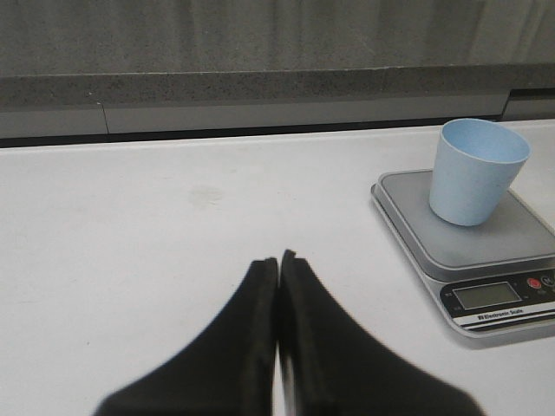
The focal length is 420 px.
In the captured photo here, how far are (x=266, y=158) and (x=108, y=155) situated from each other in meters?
0.203

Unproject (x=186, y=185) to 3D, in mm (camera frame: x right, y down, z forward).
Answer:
(-109, -4, 507)

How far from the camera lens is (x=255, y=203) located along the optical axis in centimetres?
48.6

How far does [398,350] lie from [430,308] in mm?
56

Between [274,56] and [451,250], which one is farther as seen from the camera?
[274,56]

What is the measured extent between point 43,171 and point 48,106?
8.4 centimetres

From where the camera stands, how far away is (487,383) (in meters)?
0.323

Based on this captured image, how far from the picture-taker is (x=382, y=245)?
439 mm

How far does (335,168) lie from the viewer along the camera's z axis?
549mm

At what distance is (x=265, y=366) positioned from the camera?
76 millimetres

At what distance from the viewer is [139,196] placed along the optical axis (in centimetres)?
48.6

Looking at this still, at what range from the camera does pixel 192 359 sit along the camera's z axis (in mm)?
69

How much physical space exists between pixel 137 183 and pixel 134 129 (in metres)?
0.111

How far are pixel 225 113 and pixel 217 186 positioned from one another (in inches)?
5.16

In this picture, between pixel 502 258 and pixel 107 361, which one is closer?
pixel 107 361

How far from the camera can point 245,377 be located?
0.063 m

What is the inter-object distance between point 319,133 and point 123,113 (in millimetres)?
270

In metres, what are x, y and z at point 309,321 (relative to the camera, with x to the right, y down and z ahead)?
(0.006, 0.026, 0.083)

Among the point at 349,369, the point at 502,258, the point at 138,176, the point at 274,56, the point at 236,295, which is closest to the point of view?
the point at 349,369

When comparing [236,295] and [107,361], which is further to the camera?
[107,361]

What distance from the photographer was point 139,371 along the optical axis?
1.049 ft

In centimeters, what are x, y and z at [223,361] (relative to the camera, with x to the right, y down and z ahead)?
(-0.9, 2.8, 6.8)

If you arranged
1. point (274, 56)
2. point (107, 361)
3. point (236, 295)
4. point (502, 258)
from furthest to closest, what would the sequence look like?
1. point (274, 56)
2. point (502, 258)
3. point (107, 361)
4. point (236, 295)
